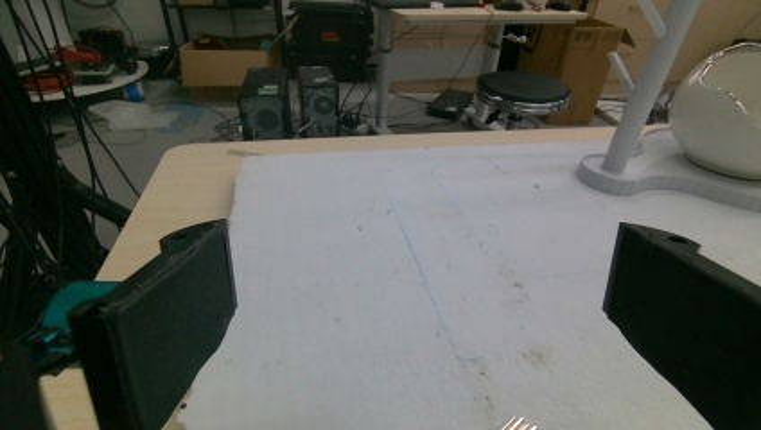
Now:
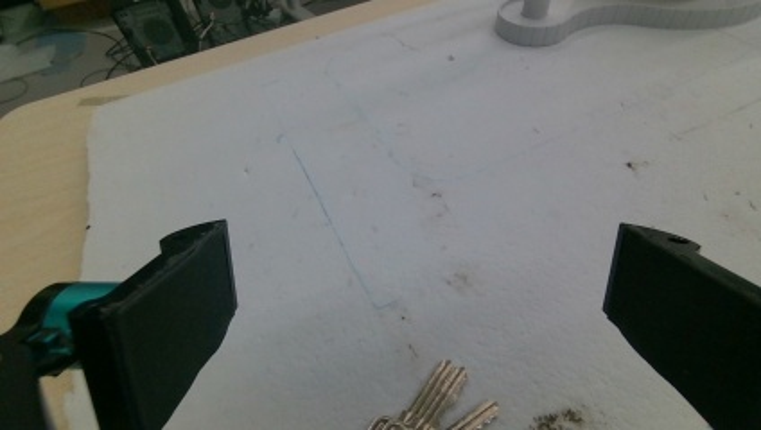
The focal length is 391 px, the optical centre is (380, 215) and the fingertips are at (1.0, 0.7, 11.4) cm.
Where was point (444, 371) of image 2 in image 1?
[516, 425]
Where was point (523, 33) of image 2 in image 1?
[601, 181]
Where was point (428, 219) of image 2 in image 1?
[510, 302]
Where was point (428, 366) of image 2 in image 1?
[501, 418]
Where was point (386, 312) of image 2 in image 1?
[468, 365]
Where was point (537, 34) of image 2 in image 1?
[614, 184]
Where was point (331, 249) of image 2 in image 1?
[424, 304]
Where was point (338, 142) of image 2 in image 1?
[437, 226]
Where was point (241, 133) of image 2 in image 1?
[358, 201]
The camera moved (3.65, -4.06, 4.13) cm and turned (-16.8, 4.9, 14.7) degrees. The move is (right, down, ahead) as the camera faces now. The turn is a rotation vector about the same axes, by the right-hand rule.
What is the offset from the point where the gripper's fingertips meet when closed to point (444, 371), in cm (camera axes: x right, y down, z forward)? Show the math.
In image 1: (516, 425)
Lens distortion: small
With the camera's turn undone = (516, 425) rotated by (16.8, -4.9, -14.7) degrees = (499, 260)
Parallax in y = 260 - 371 = -111 px
Pixels from centre = 260 - 215 = 45 px
Depth = (focal length × move down - pixels from centre × move ahead) / parallax = (391 × (-4.06) - 45 × 4.13) / (-111) = (-1587.46 - 185.85) / (-111) = -1773.31 / (-111) = 16.0 cm
Right of the camera = (x - centre x) × depth / focal length = (444 - 380) × 16.0 / 391 = 2.6 cm
Down from the camera = (y - centre y) × depth / focal length = (371 - 215) × 16.0 / 391 = 6.4 cm
Offset = (right, down, depth) - fingertips = (2.6, 6.4, 16.0) - (1.0, 0.7, 11.4) = (1.6, 5.7, 4.6) cm
If I closed now, would that point be between the fingertips? no
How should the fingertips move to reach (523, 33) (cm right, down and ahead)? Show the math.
In image 1: (601, 181)
Lens distortion: small
With the camera's turn undone = (601, 181) rotated by (16.8, -4.9, -14.7) degrees = (545, 9)
Parallax in y = 9 - 33 = -24 px
Pixels from centre = 9 - 215 = -206 px
Depth = (focal length × move down - pixels from centre × move ahead) / parallax = (391 × (-4.06) - (-206) × 4.13) / (-24) = (-1587.46 - (-850.78)) / (-24) = -736.68 / (-24) = 30.7 cm
Right of the camera ≈ 11.3 cm
Down from the camera ≈ -14.5 cm
Offset = (right, down, depth) - fingertips = (11.3, -14.5, 30.7) - (1.0, 0.7, 11.4) = (10.3, -15.2, 19.3) cm
If I closed now, would that point be between the fingertips? no
